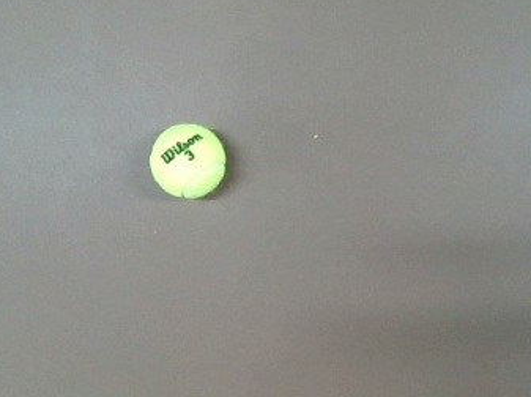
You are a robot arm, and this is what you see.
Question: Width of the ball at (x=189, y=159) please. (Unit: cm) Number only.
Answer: 7.1

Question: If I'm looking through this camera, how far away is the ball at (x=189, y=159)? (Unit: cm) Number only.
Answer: 53.8

